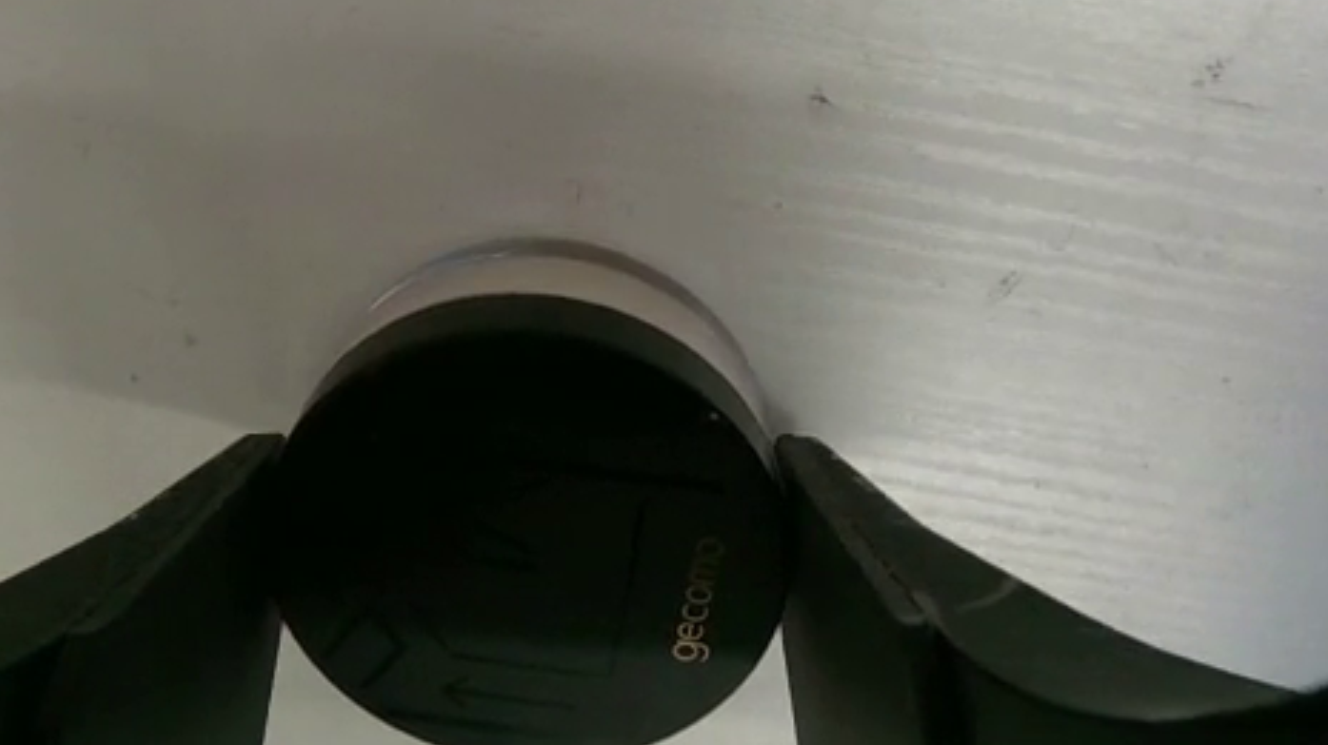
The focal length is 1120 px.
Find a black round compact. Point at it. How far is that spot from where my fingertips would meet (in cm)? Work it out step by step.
Where the fingertips would meet: at (529, 457), depth ≈ 14.9 cm
Black round compact: at (538, 563), depth ≈ 13.0 cm
Ahead = object depth - fingertip depth = 13.0 - 14.9 = -1.9 cm
Right of the fingertips ≈ 0.2 cm
Down from the fingertips ≈ 1.0 cm
Distance = sqrt(ahead^2 + right^2 + down^2) = sqrt((-1.9)^2 + 0.2^2 + 1.0^2) = 2.2 cm
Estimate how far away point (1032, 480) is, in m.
0.15
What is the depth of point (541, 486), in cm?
12.6
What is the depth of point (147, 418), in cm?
15.4
